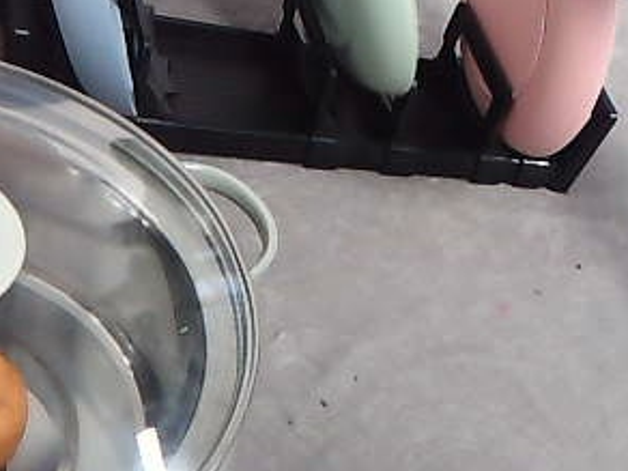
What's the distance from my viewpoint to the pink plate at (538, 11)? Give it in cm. Approximately 63.3 centimetres
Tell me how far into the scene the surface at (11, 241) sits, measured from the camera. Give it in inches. Approximately 13.2 inches
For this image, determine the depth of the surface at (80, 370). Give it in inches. Approximately 18.5 inches
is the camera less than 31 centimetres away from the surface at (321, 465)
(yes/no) No
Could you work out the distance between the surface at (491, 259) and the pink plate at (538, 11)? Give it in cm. Approximately 16.8 centimetres
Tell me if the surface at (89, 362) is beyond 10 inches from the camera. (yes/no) Yes
